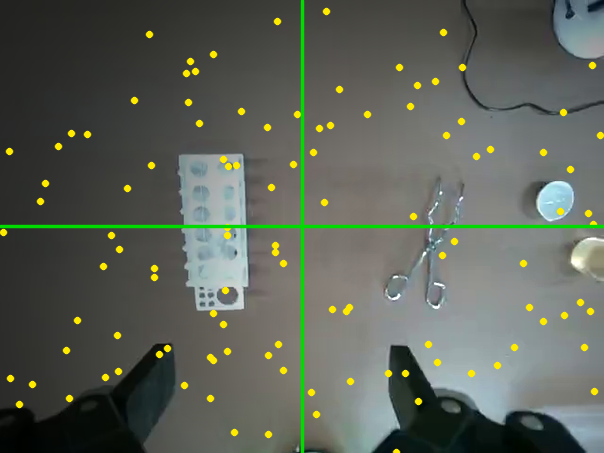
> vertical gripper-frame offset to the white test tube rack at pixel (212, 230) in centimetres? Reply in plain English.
Estimate: 0.7 cm up.
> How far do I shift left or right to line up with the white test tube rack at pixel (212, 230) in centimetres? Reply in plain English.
12.4 cm left, approximately.
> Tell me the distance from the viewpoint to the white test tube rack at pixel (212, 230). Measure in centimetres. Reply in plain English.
That's 51.0 cm.
